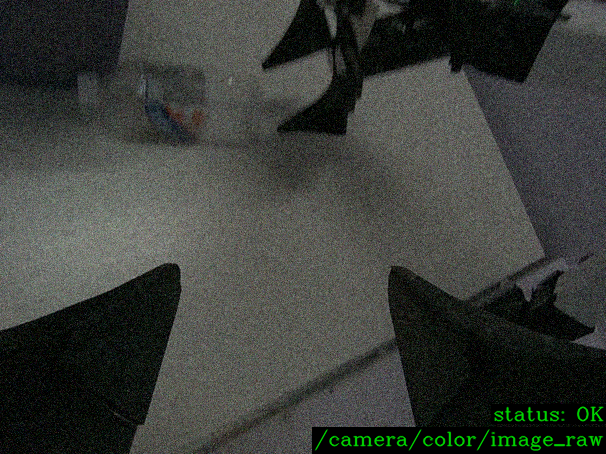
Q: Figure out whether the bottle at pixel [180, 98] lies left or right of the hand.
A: left
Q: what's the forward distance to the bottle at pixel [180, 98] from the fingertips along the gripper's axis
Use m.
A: ~0.272 metres
